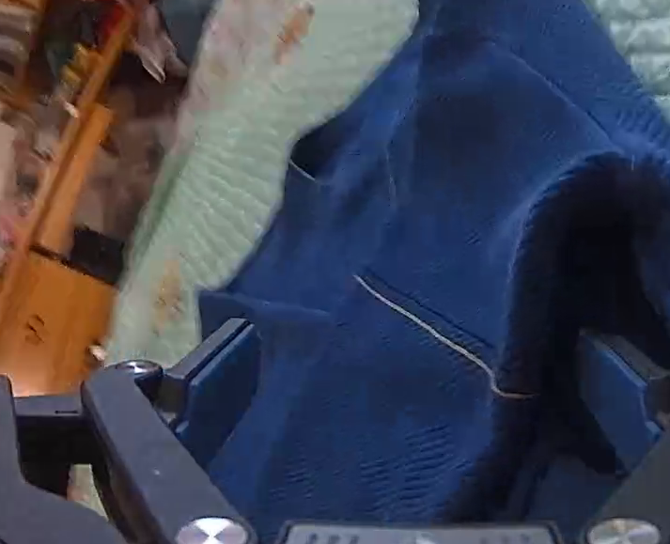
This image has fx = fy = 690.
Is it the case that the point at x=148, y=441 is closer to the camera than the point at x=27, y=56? Yes
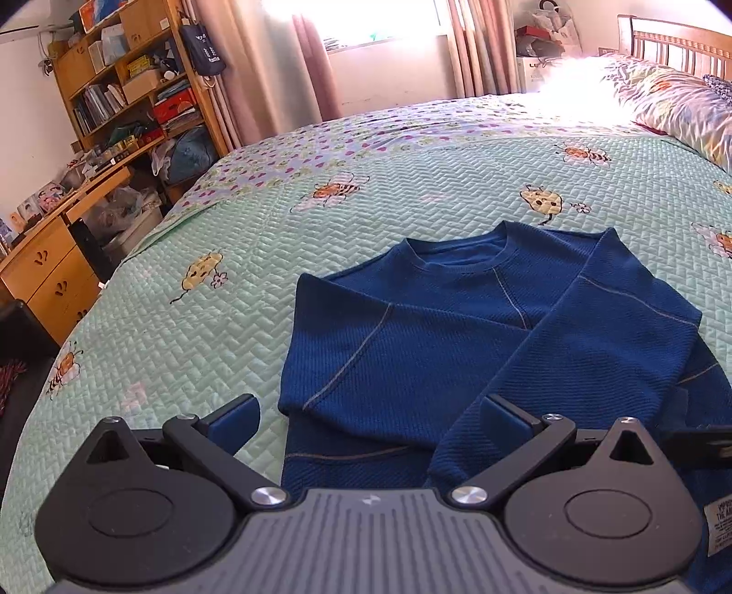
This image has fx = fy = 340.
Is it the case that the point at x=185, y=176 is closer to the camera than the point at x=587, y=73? No
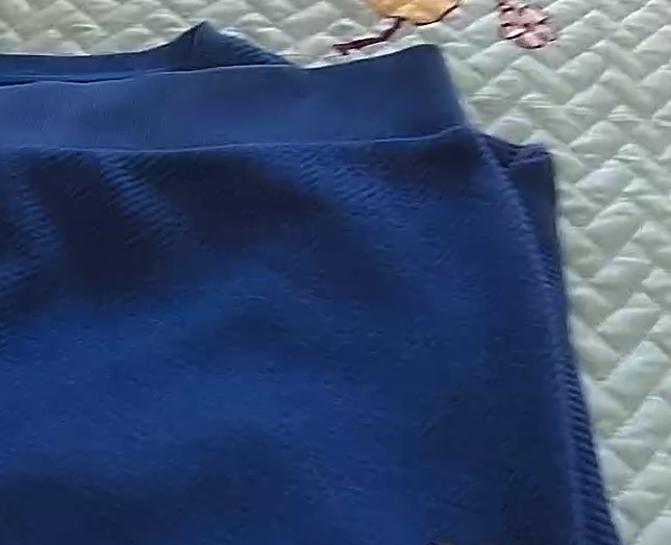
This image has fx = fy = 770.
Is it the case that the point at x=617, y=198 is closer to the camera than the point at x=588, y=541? No
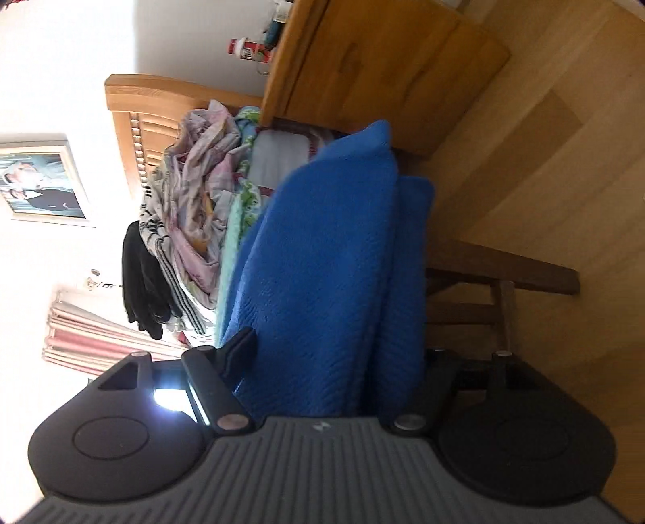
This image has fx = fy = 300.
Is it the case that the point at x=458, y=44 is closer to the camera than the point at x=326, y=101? Yes
